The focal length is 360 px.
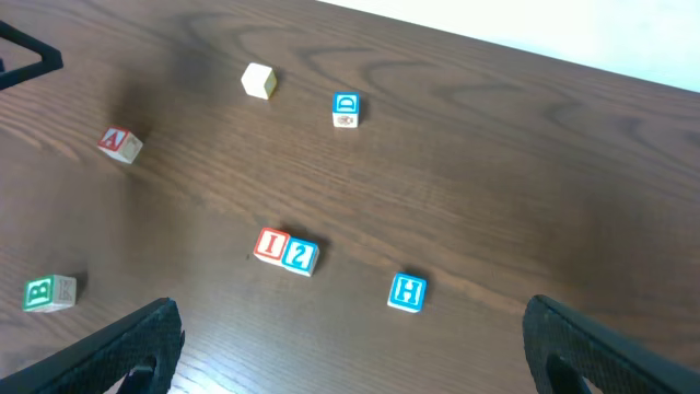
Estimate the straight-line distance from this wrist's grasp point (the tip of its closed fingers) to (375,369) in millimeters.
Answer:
286

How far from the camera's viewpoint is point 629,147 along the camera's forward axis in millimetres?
424

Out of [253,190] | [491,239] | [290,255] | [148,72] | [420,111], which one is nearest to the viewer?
[290,255]

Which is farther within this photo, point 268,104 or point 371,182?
point 268,104

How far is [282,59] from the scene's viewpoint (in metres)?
0.489

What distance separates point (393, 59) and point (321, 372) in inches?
15.51

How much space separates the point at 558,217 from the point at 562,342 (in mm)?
373

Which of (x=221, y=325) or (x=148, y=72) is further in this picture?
(x=148, y=72)

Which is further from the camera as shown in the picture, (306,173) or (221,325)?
(306,173)

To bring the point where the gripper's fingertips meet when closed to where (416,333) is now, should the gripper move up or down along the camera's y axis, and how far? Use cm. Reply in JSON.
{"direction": "down", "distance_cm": 10.4}

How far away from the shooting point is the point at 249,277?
15.02 inches

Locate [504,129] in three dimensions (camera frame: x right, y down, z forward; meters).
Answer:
(0.196, -0.081, 0.438)

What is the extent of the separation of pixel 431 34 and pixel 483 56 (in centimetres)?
7.9

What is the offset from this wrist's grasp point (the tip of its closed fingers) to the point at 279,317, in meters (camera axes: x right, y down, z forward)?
(-0.069, 0.091, 0.271)

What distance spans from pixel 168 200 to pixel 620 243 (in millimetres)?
510

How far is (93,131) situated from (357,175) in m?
0.346

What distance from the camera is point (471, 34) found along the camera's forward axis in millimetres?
506

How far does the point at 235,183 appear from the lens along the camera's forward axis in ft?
1.386

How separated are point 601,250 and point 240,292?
391 millimetres

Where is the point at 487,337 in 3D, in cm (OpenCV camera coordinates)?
(14.0, 14.2, 35.2)

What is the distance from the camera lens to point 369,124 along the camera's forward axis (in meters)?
0.447

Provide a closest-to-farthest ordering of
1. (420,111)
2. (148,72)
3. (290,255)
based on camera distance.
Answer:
(290,255)
(420,111)
(148,72)

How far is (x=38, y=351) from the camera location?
360 mm

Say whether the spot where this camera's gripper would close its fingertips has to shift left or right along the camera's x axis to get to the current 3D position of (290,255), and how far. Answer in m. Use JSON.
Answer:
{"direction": "left", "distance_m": 0.056}

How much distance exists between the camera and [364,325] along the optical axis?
0.360 m

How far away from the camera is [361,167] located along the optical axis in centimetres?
42.5

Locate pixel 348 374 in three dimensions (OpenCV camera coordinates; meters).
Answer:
(0.002, 0.175, 0.344)
